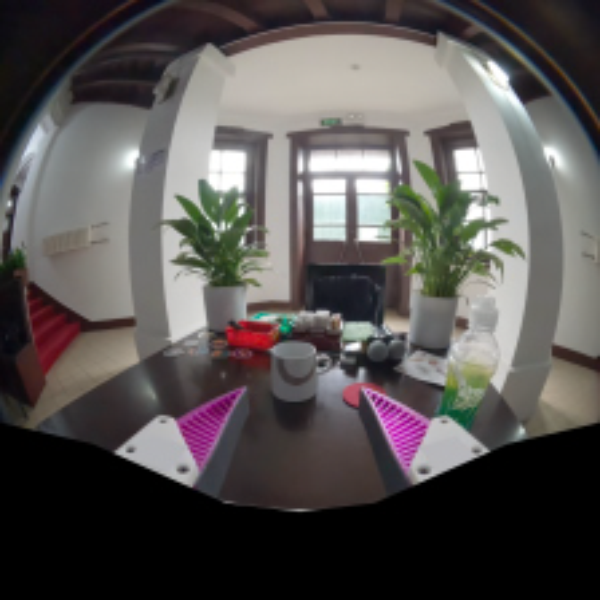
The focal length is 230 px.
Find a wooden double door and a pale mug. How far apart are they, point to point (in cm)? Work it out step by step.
Wooden double door: pixel (349, 215), depth ~ 359.2 cm
Pale mug: pixel (295, 370), depth ~ 39.3 cm
Difference in the image plane ~ 167.6 cm
Depth difference = 359.2 - 39.3 = 319.9 cm
Distance = sqrt(difference in the image plane**2 + depth difference**2) = sqrt(167.6**2 + 319.9**2) = 361.1 cm
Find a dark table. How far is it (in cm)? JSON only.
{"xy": [269, 456], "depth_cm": 26.7}
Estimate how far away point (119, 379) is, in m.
0.401
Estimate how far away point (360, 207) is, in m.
3.547
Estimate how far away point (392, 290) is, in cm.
375.4
